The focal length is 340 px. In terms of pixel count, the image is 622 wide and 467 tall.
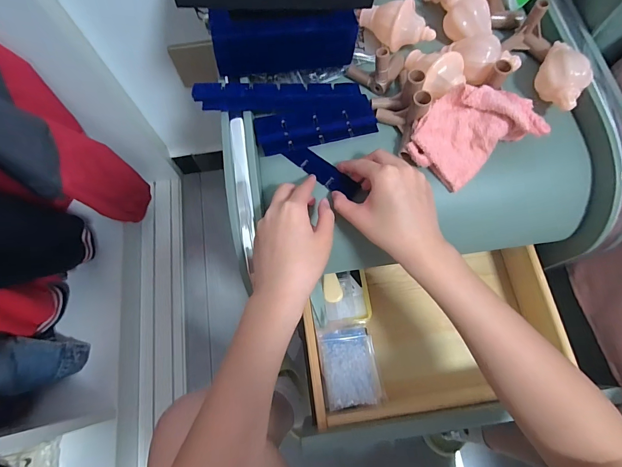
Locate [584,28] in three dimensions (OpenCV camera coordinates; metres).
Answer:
(0.327, -0.244, 0.409)

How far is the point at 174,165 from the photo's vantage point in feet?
2.809

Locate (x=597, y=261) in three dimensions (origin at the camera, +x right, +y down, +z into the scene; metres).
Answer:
(0.389, 0.039, 0.465)

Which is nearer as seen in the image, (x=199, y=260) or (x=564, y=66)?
(x=564, y=66)

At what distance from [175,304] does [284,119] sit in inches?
22.43

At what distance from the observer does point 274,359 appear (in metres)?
0.273

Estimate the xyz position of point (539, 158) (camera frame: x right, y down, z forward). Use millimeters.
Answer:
(285, -93, 427)

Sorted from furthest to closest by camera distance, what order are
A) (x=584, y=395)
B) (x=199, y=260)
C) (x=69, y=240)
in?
1. (x=199, y=260)
2. (x=69, y=240)
3. (x=584, y=395)

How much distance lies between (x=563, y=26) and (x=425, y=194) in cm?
30.8

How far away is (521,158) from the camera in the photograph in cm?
44.3

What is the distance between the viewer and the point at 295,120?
384 mm

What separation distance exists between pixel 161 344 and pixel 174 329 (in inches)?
1.55

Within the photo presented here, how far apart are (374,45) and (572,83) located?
0.224 meters

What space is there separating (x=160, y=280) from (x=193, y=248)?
10.4 cm

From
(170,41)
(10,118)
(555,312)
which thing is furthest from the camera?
(170,41)

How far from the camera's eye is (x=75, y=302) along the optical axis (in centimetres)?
71.2

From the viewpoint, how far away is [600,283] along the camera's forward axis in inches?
18.25

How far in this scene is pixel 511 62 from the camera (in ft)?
1.202

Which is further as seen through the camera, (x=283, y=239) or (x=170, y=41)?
(x=170, y=41)

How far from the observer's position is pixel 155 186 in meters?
0.873

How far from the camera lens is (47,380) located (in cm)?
60.6

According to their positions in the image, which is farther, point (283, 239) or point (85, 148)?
point (85, 148)

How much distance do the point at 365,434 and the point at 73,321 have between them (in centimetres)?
65.1
